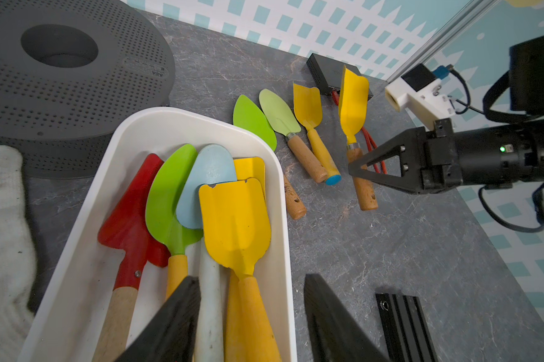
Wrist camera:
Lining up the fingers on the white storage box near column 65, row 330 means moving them 116 millimeters left and 56 millimeters down.
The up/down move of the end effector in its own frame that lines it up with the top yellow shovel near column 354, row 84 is 55 millimeters up.
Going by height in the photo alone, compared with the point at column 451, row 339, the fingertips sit higher.
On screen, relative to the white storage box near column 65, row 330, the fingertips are higher.
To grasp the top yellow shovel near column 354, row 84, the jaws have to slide right.
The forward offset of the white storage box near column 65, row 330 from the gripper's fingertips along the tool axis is 12 millimeters.
